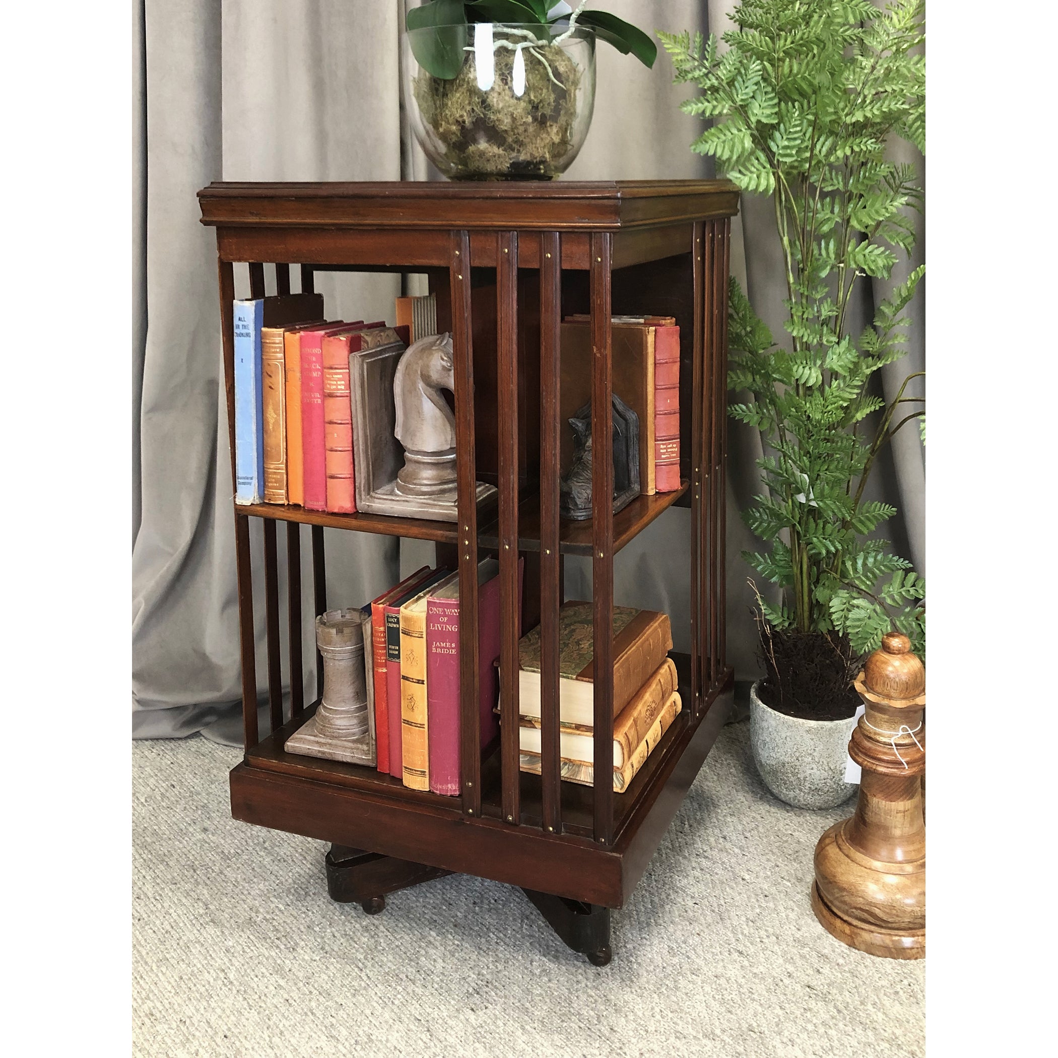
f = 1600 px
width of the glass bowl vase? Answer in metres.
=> It's about 0.20 m across.
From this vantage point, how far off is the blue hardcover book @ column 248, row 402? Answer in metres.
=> Around 1.75 m.
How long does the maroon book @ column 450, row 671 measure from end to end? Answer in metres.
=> Somewhere around 0.26 m.
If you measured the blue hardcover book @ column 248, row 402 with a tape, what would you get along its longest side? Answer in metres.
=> 0.22 m.
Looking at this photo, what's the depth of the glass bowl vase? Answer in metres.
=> 1.65 m or so.
